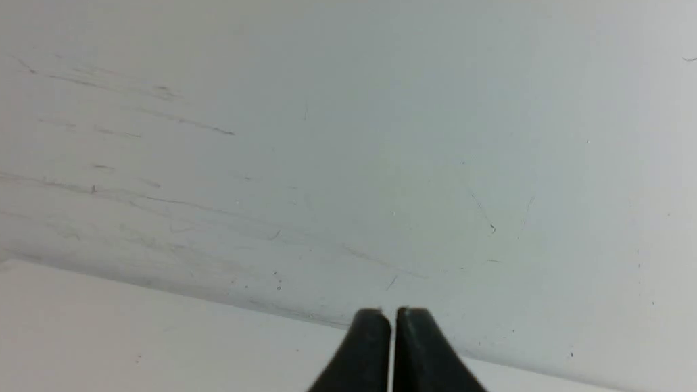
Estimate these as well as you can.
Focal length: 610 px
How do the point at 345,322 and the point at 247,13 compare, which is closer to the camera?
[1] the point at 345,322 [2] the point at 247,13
[2]
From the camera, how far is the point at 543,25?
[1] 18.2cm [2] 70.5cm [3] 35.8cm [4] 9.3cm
[2]
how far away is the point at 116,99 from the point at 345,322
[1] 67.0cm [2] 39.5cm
[2]
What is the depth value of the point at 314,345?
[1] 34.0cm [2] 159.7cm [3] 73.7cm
[3]
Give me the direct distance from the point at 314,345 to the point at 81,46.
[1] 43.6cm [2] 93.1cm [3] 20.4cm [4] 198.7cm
[1]
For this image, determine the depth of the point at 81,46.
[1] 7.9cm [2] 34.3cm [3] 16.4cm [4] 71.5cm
[4]
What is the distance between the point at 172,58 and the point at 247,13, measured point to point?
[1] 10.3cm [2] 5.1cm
[1]
